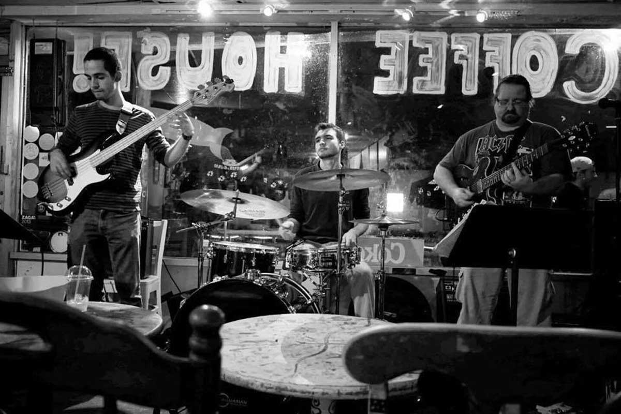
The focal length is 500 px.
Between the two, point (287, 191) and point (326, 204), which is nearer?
point (326, 204)

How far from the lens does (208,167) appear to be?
5.21m

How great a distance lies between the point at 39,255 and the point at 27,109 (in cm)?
156

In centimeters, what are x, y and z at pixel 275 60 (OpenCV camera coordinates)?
(-36, -151, 518)

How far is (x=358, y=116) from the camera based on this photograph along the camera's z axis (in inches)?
201

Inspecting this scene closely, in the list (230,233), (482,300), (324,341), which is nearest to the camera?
(324,341)

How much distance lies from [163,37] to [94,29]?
765 mm

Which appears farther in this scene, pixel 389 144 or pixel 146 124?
pixel 389 144

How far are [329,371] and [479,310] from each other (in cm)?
222

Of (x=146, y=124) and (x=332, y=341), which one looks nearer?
(x=332, y=341)

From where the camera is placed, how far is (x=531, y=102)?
356 centimetres

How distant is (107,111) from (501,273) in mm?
2869

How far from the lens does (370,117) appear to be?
16.8ft

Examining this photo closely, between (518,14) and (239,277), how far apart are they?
378cm

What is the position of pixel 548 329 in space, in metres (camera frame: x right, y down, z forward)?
(0.35, 0.18, 0.73)

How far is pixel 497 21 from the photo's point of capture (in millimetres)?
4930

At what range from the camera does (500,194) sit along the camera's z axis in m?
3.36

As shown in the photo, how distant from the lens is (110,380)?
30.2 inches

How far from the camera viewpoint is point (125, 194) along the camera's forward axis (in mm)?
3377

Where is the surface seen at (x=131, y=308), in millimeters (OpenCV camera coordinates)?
(-742, 420, 2074)

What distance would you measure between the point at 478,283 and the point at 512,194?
0.64 metres

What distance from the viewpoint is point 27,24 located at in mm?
5363

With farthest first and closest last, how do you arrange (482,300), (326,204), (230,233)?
(230,233) > (326,204) > (482,300)
